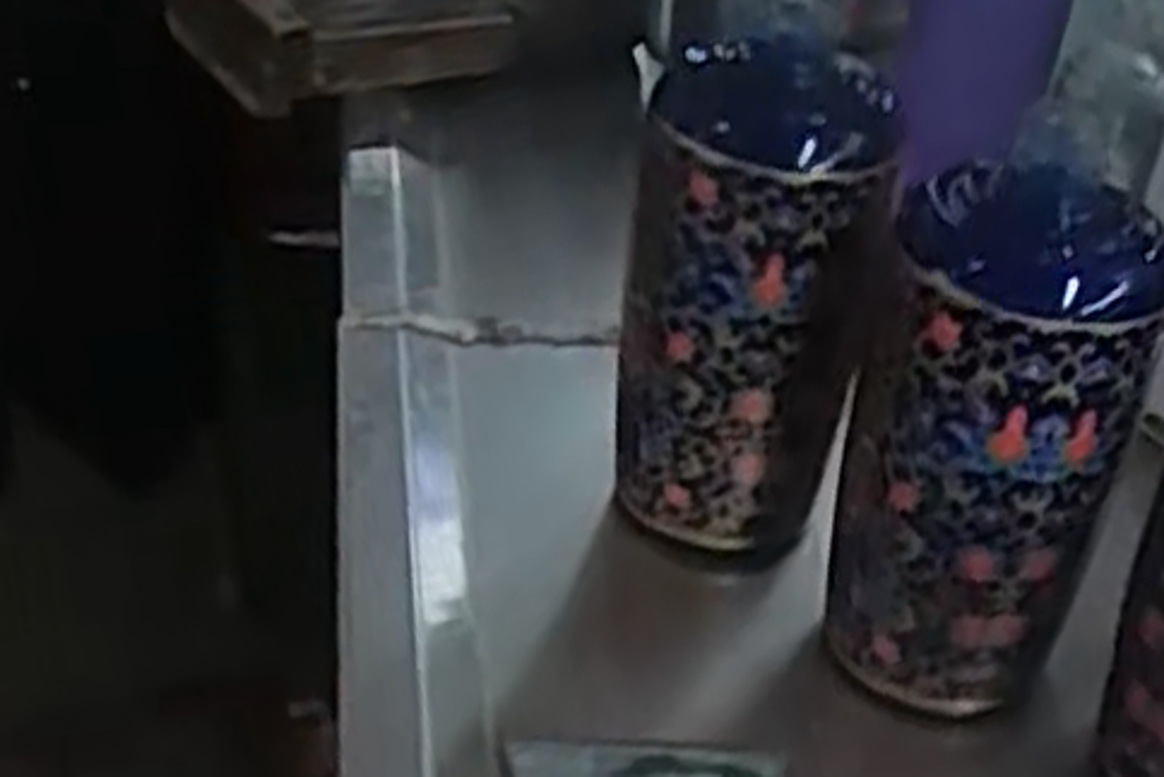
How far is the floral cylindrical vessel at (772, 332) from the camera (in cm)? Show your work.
Opposite edges: (786, 38), (722, 560)
Physical size ≈ 17.6 cm
Apparent size = √((786 − 722)² + (560 − 38)²) = 526 px
Focal length ≈ 1680 px
Depth = focal length × physical size / apparent size = 1680 × 17.6 / 526 = 56.2 cm
